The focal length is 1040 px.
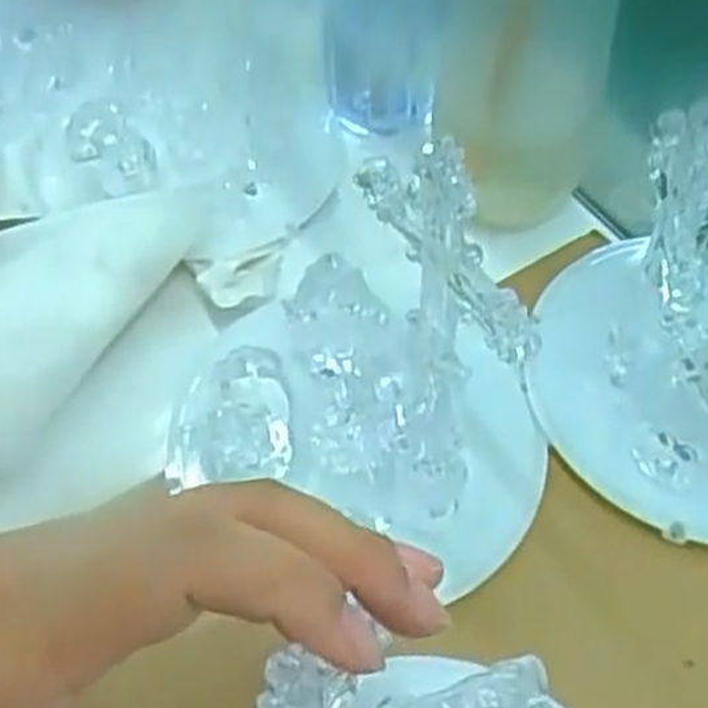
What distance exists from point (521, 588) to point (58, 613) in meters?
0.177

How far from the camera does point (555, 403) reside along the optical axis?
1.226 ft

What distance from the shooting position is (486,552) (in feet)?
1.137

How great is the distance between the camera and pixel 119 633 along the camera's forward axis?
205 mm

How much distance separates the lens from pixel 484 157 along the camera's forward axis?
41.3 centimetres

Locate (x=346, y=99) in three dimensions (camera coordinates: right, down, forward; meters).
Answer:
(-0.003, -0.109, 0.439)

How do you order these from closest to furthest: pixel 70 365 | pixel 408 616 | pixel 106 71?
pixel 408 616, pixel 70 365, pixel 106 71

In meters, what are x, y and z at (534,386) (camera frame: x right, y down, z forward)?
(0.064, 0.011, 0.376)

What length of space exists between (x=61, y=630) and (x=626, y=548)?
0.206 m

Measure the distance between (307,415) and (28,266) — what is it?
12.8 centimetres

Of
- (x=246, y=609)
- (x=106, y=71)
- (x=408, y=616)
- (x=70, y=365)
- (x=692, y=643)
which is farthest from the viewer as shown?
(x=106, y=71)

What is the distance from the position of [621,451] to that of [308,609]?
188 mm

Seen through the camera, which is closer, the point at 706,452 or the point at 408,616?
the point at 408,616

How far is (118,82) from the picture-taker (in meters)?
0.456

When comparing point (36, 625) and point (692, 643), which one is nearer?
point (36, 625)

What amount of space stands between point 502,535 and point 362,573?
0.422 feet

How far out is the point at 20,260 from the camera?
0.399m

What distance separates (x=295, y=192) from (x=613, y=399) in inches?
6.24

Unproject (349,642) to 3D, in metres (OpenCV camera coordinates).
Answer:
(-0.001, 0.055, 0.205)

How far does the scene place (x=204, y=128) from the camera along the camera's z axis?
0.445m

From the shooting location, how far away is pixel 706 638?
33.5 centimetres

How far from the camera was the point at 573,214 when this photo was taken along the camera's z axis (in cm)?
43.8

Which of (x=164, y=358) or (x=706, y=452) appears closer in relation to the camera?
(x=706, y=452)
